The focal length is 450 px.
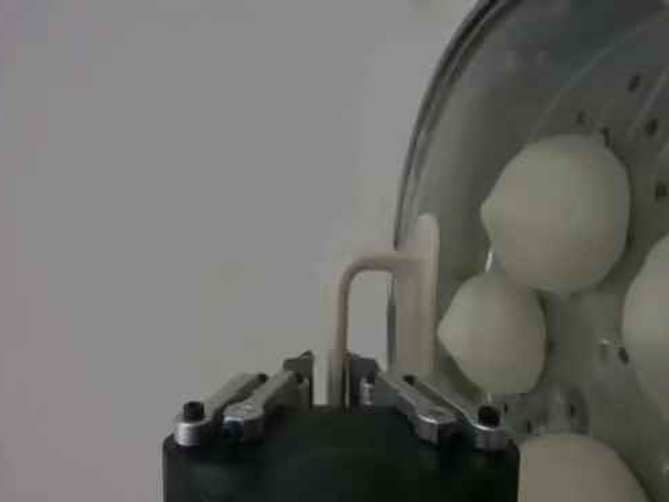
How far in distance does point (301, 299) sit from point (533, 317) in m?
0.30

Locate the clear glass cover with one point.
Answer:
[462, 153]

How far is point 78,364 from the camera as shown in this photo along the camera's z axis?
20.34 inches

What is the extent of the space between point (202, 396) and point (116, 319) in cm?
13.7

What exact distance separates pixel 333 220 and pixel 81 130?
307 mm

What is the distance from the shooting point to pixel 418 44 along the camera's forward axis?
21.00 inches

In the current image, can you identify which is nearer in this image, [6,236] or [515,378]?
[515,378]

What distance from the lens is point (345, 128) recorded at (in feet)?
1.75

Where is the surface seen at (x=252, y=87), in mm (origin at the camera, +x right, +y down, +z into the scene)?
(-95, -188, 515)

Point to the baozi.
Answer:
(559, 212)

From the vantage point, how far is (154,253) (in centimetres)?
51.9

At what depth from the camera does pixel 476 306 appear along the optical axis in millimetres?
288

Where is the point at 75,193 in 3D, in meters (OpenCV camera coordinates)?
(-0.298, -0.067, 0.499)

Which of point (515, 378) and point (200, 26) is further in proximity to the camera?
point (200, 26)

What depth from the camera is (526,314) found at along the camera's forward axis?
283 millimetres

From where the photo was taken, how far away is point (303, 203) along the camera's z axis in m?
0.53

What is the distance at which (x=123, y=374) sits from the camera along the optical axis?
523 mm

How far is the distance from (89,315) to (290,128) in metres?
0.33

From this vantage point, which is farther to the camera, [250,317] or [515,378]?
[250,317]
